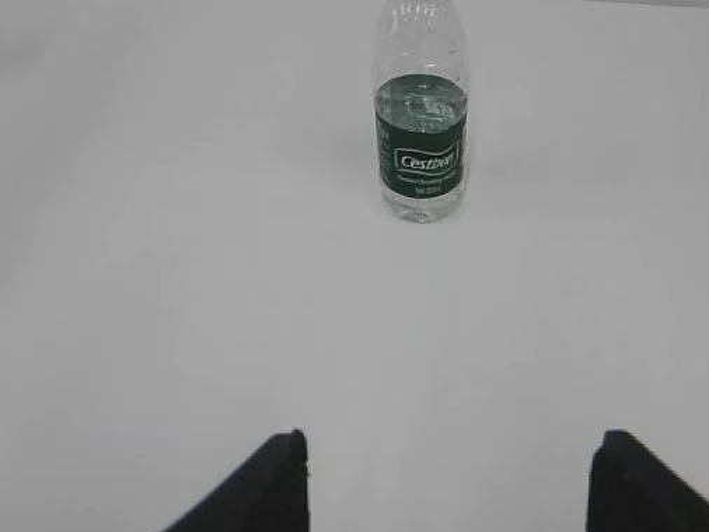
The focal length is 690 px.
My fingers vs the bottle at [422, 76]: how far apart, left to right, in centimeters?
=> left: 0.7 centimeters
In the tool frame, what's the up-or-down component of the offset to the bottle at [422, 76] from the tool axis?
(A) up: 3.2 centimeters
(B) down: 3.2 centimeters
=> A
